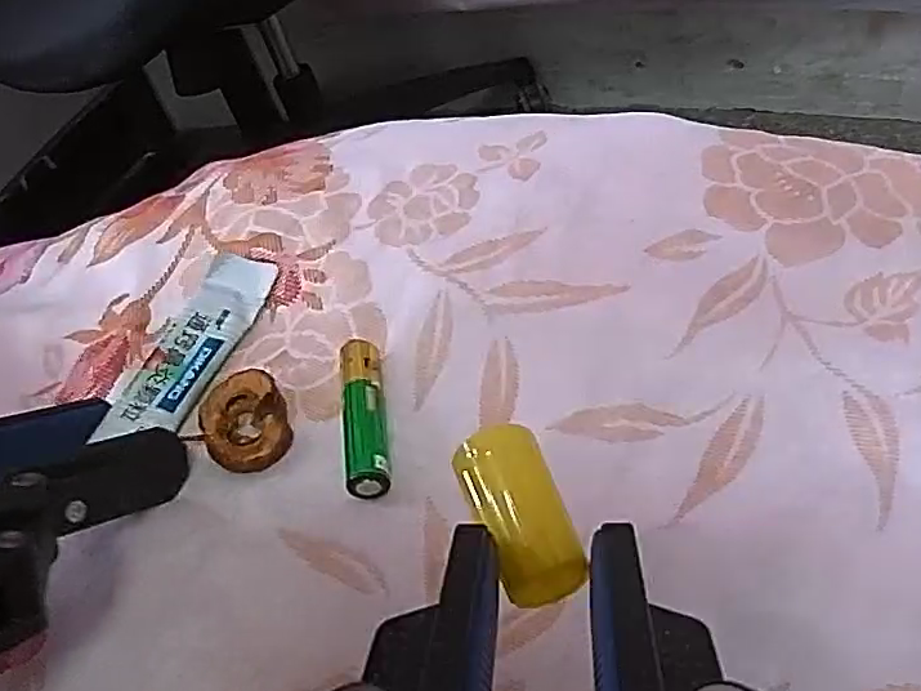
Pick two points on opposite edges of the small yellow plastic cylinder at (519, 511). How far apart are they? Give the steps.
Real size: about 3.3 cm
Opposite edges: (484, 428), (557, 600)
Apparent size = sqrt((557 - 484)^2 + (600 - 428)^2) = 187 px
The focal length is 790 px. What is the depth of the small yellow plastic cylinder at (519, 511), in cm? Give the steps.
Distance from the camera = focal length * real size / apparent size = 790 * 3.3 / 187 = 13.9 cm
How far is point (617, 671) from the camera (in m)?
0.087
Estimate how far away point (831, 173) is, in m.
0.204
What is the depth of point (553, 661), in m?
0.136
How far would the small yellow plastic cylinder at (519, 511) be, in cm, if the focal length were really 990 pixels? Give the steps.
Distance from the camera = focal length * real size / apparent size = 990 * 3.3 / 187 = 17.5 cm
